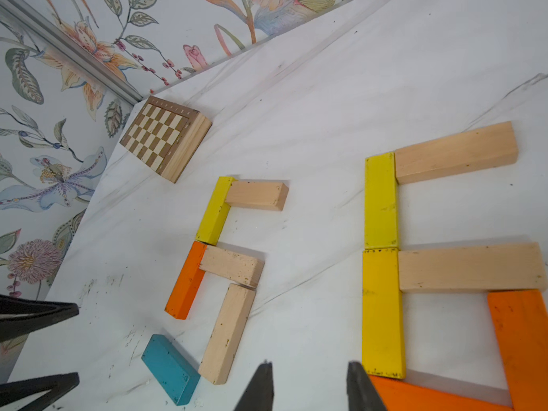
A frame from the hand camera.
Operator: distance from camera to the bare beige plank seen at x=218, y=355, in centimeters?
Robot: The camera is 27.0 centimeters from the bare beige plank seen at x=218, y=355.
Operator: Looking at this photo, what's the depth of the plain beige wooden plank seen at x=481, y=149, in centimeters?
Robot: About 21.5 centimeters.
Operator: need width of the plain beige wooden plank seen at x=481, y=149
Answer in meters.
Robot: Around 0.032 meters across.
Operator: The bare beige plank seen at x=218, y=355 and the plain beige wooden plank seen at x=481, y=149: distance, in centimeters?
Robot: They're about 29.7 centimeters apart.
